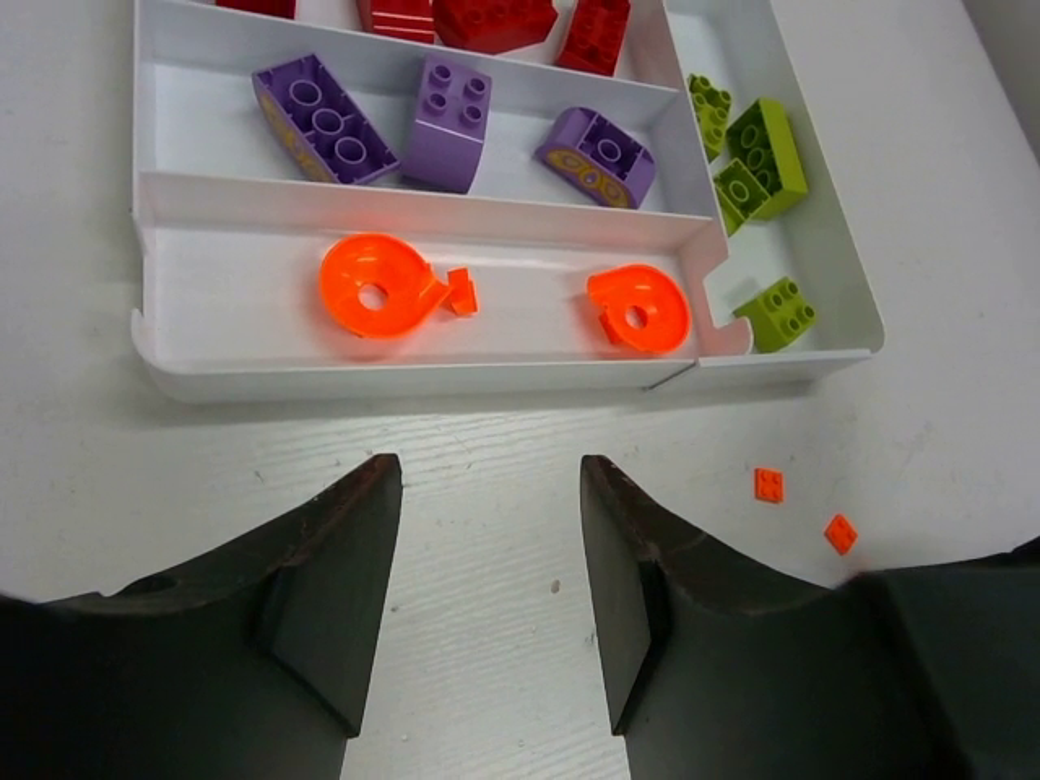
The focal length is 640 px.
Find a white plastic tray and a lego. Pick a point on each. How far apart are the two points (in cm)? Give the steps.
White plastic tray: pixel (233, 325), depth ≈ 25.3 cm
Lego: pixel (449, 125), depth ≈ 27.2 cm
Difference across the image ≈ 12.2 cm
Depth difference = 27.2 - 25.3 = 1.9 cm
Distance = sqrt(difference across the image^2 + depth difference^2) = sqrt(12.2^2 + 1.9^2) = 12.3 cm
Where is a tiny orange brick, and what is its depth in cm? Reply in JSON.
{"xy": [839, 532], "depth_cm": 34.5}
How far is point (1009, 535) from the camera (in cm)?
40.2
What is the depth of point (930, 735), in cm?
3.2
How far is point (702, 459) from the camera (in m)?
0.33
